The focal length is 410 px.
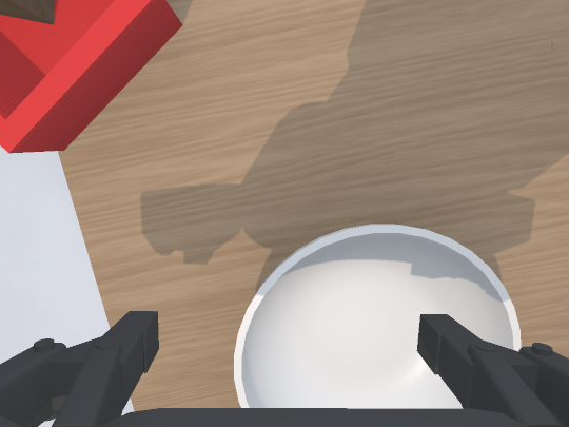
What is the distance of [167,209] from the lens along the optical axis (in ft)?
0.580

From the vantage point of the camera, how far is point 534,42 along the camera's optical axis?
173 mm

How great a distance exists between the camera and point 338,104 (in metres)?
0.173

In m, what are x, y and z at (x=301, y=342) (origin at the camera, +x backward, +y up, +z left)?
(-0.187, -0.059, -0.008)

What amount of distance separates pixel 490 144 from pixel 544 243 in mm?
52

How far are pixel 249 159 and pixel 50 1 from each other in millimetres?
94

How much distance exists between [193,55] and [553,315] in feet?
0.656

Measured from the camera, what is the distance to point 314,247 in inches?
5.86

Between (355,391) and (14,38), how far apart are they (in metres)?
0.208

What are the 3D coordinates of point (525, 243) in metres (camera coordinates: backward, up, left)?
(-0.188, -0.013, -0.109)

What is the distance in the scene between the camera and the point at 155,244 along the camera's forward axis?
0.179 metres

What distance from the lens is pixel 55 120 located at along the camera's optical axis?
0.463ft

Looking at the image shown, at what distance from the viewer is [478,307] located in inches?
6.76

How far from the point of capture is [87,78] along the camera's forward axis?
0.444 feet

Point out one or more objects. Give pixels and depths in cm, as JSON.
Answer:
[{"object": "bowl", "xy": [364, 321], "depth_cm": 18.6}]
